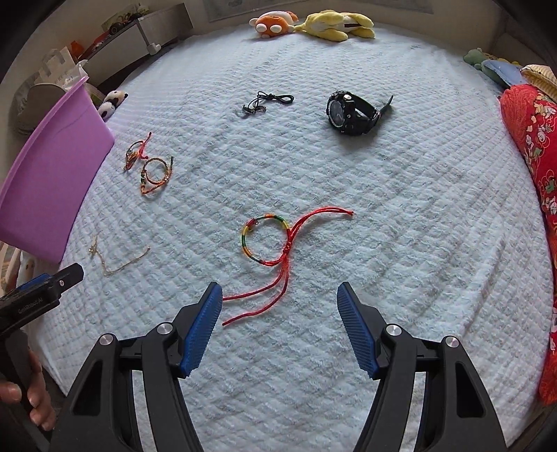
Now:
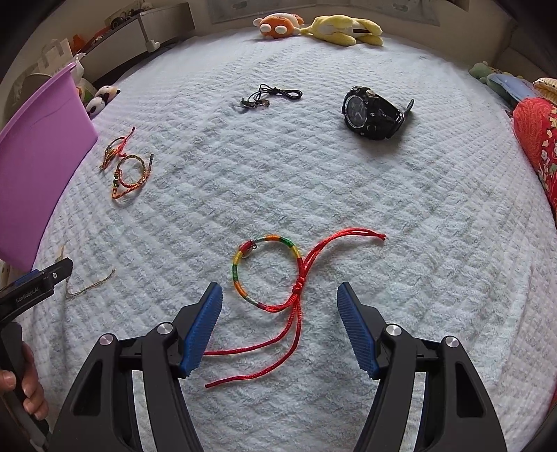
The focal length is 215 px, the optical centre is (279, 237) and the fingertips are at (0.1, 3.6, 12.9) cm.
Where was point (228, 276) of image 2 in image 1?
[239, 245]
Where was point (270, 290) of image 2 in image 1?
[268, 252]
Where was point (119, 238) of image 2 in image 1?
[152, 224]
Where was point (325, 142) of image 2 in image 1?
[310, 141]
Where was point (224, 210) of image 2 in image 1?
[234, 198]
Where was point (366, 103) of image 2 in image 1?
[343, 107]
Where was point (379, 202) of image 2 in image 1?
[351, 187]
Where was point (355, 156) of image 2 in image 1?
[334, 151]
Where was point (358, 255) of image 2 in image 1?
[331, 226]
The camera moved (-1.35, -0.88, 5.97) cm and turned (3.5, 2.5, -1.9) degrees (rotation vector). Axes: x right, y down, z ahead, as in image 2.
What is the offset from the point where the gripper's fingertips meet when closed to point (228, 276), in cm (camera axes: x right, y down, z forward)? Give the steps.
Same point in image 1: (239, 245)
Lens distortion: too large to triangulate
Depth: about 13.9 cm
Right of the camera = (x - centre x) * depth / focal length = (228 - 279) * 13.9 / 215 = -3.3 cm
Down from the camera = (y - centre y) * depth / focal length = (276 - 237) * 13.9 / 215 = 2.5 cm
From the fingertips = (right, down, depth) - fingertips = (-3.3, 2.5, 13.9) - (0.1, 3.6, 12.9) = (-3.4, -1.1, 1.0) cm
Between the fingers? maybe
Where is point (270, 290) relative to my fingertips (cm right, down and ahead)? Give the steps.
Same point in image 1: (268, 252)
Lens distortion: small
With the camera's turn undone = (268, 252) rotated by (-3.5, -2.5, 1.9) degrees = (258, 265)
Disparity in y = 265 - 290 = -25 px
Pixels from centre = 265 - 237 = 28 px
Depth = (focal length * move down - pixels from centre * move ahead) / disparity = (215 * (-0.88) - 28 * 5.97) / (-25) = (-189.2 - 167.16) / (-25) = -356.36 / (-25) = 14.3 cm
Right of the camera = (x - centre x) * depth / focal length = (270 - 279) * 14.3 / 215 = -0.6 cm
Down from the camera = (y - centre y) * depth / focal length = (290 - 237) * 14.3 / 215 = 3.5 cm
From the fingertips = (right, down, depth) - fingertips = (-0.6, 3.5, 14.3) - (0.1, 3.6, 12.9) = (-0.7, -0.1, 1.4) cm
Between the fingers? maybe
